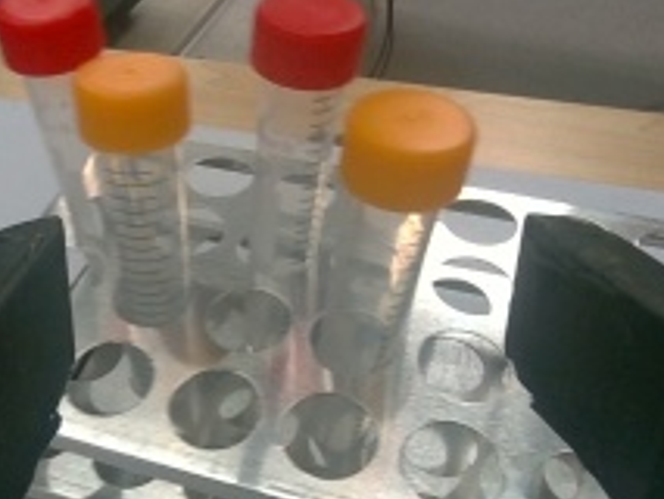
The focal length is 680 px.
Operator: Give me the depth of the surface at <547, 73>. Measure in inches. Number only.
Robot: 70.4
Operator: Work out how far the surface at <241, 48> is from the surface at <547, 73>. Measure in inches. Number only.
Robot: 31.0
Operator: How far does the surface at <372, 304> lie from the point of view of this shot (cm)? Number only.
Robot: 12.8
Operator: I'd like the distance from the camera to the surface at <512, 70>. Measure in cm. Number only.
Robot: 178.9
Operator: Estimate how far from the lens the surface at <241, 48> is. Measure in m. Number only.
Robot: 1.840
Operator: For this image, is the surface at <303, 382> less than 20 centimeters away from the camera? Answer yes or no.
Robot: Yes
